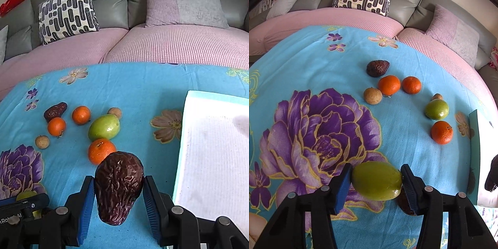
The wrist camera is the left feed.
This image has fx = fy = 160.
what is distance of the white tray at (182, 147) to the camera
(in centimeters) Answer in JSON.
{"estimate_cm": 18}
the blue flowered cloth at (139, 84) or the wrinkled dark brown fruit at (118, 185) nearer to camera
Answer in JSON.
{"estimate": "wrinkled dark brown fruit"}
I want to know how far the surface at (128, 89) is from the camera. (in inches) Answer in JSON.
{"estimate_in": 13}
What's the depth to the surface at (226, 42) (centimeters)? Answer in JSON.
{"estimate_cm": 43}
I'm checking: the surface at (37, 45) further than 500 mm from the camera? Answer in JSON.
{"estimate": true}
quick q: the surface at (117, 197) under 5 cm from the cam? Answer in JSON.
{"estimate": false}
